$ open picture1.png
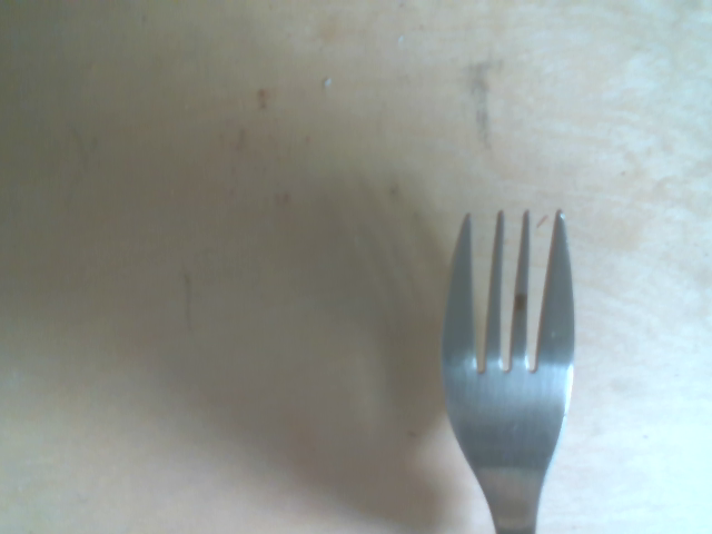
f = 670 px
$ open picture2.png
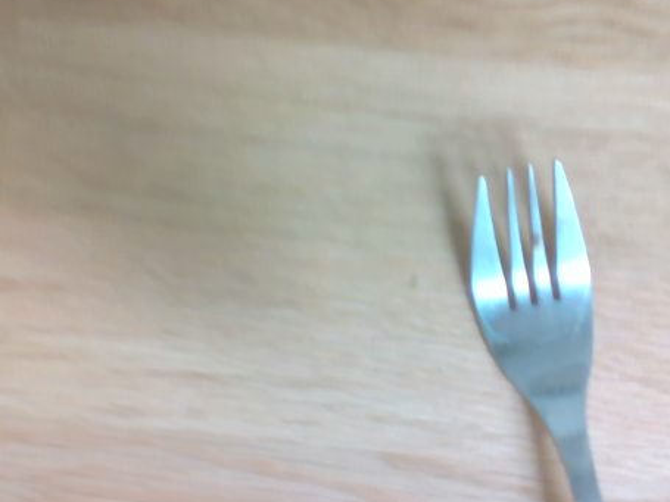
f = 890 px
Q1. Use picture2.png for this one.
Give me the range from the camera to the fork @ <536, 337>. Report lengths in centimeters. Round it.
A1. 22 centimeters

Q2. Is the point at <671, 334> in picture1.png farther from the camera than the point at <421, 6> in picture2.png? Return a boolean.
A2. False

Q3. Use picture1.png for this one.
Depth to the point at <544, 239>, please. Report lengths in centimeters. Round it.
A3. 16 centimeters

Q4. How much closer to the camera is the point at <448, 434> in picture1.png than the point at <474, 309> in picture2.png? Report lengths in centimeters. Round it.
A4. 6 centimeters

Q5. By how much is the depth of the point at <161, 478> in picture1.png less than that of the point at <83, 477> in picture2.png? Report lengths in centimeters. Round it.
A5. 6 centimeters

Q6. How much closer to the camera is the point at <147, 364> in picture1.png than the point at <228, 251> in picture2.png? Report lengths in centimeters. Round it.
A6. 6 centimeters

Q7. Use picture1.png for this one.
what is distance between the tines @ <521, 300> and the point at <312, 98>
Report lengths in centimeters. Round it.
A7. 7 centimeters

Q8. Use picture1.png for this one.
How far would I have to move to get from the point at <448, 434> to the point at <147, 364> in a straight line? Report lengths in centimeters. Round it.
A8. 7 centimeters

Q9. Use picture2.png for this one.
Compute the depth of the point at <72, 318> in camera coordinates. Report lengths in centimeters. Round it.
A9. 22 centimeters

